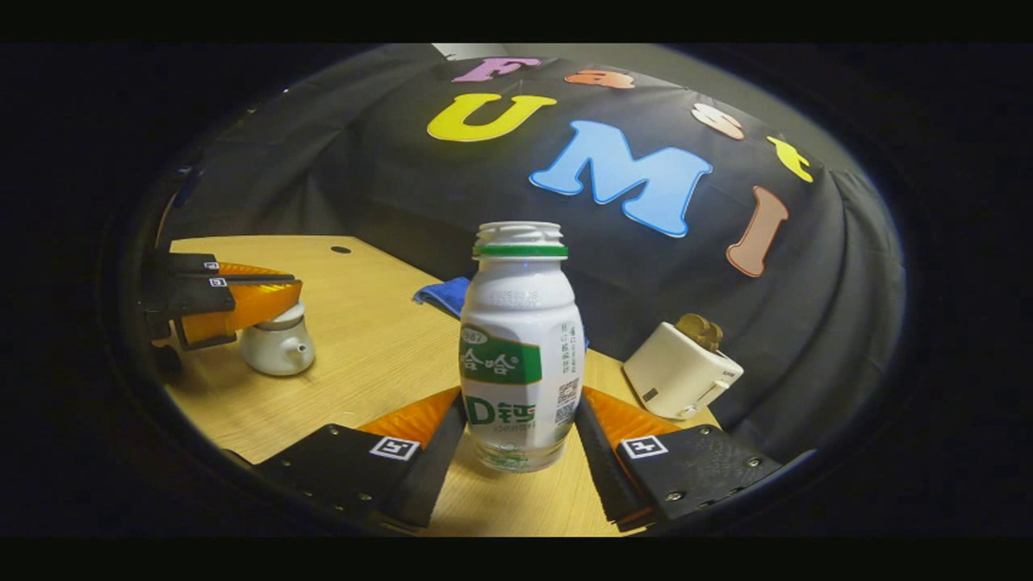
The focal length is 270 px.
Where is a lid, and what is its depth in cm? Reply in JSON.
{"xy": [521, 239], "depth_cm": 10.1}
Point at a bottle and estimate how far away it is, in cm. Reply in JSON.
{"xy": [521, 332], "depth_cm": 10.0}
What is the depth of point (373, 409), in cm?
19.2
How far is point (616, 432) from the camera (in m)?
0.10
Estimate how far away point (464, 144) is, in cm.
56.7
